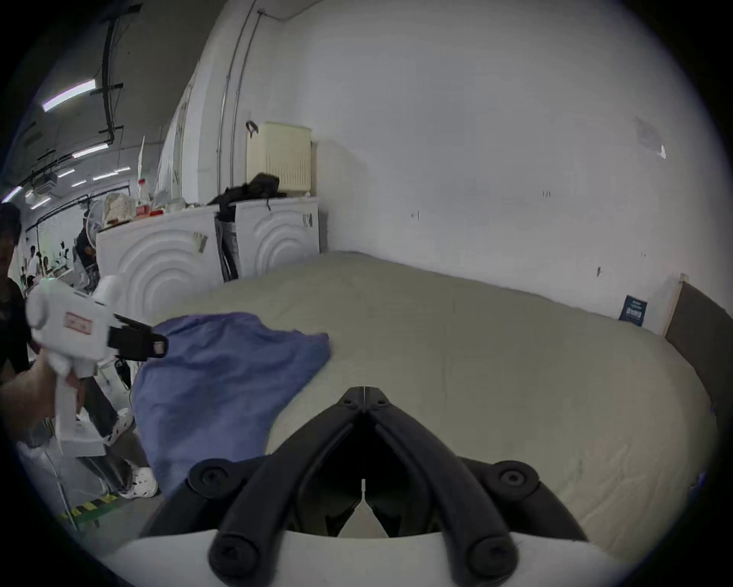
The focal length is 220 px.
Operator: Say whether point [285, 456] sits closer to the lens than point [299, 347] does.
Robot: Yes
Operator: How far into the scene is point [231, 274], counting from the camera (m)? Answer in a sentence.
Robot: Relative to the camera, point [231, 274] sits at a depth of 0.926 m.
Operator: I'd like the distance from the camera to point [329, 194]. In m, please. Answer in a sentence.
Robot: From the lens, point [329, 194] is about 1.327 m away.
